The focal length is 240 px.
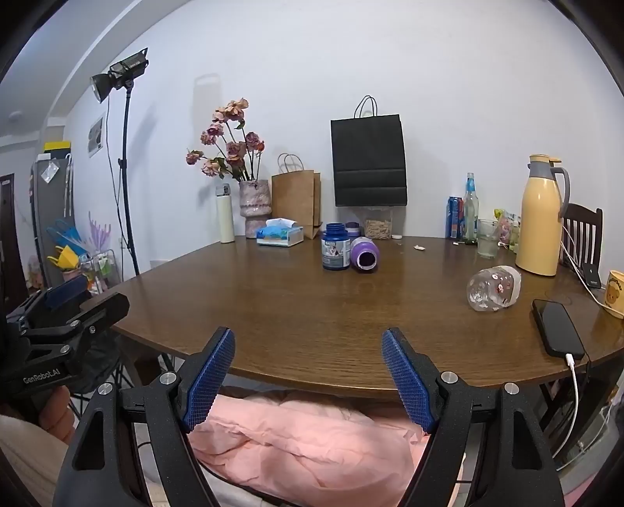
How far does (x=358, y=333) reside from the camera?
288 millimetres

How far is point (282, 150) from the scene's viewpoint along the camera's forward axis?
36.09 inches

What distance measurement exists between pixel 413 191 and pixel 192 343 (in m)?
0.869

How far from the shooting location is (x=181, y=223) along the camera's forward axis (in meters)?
1.183

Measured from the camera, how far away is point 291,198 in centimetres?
90.0

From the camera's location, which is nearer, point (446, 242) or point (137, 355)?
point (137, 355)

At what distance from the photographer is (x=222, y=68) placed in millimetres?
850

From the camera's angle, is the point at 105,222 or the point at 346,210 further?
the point at 105,222

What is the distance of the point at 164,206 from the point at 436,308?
1407 millimetres

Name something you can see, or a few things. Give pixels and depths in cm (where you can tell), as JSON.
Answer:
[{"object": "brown table", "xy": [312, 312], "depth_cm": 34.8}, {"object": "purple jar", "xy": [365, 254], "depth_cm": 49.6}, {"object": "black phone", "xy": [558, 328]}, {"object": "clear glass cup", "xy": [493, 288]}, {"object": "yellow thermos", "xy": [540, 216]}, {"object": "blue jar", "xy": [335, 247], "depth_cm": 50.5}]

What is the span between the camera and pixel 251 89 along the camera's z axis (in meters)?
0.858

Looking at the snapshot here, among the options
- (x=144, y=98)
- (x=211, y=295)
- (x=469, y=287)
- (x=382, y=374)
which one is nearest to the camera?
(x=382, y=374)

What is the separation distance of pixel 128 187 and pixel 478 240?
1.932 metres

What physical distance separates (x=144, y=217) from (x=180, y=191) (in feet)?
1.304

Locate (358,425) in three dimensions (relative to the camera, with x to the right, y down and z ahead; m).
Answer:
(0.051, 0.162, 0.199)

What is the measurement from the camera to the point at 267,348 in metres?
0.267

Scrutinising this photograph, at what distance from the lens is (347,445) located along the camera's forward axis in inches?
7.13

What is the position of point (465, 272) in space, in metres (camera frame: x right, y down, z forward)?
(0.358, 0.016, 0.463)
